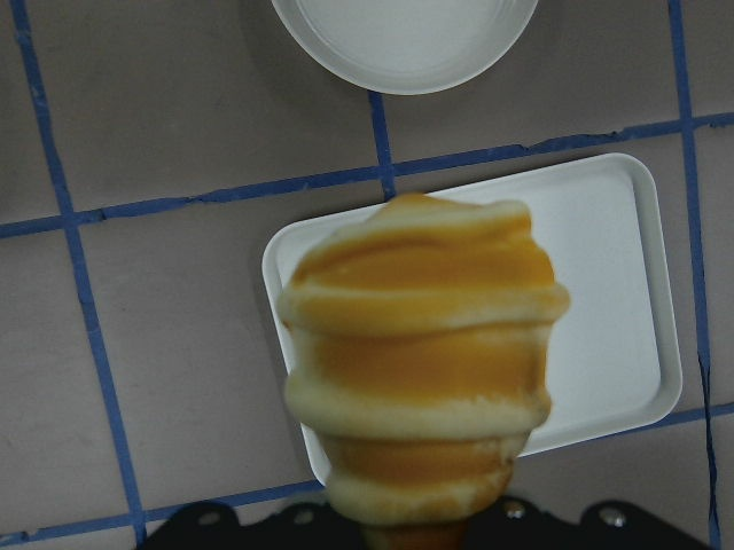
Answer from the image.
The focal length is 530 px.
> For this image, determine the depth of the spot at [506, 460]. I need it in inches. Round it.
4 inches.
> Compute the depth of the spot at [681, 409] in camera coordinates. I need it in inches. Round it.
18 inches.
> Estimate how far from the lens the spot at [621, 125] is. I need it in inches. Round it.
16 inches.
